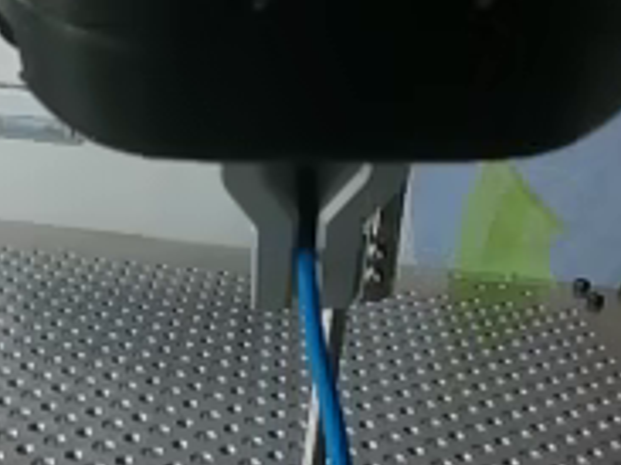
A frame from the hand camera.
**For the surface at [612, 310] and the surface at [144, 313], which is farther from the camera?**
the surface at [612, 310]

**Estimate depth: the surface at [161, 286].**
24.0in

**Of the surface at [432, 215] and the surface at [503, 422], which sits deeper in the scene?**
the surface at [432, 215]

